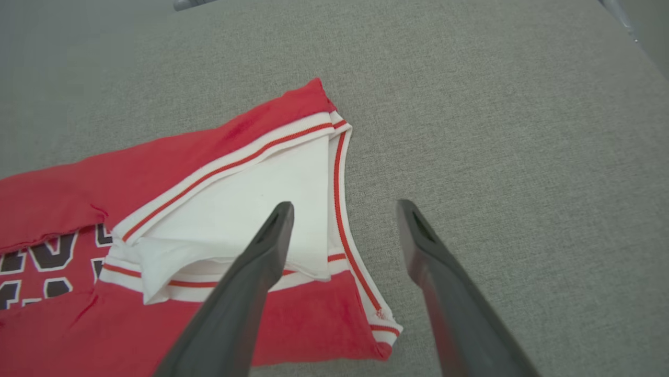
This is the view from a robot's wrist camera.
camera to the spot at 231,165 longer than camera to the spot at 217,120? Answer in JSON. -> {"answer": false}
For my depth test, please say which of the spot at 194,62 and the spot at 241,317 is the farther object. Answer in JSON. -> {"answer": "spot at 194,62"}
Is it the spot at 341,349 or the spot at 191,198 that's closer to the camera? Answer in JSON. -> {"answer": "spot at 341,349"}
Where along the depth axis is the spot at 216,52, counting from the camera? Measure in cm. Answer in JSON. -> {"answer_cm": 24.6}
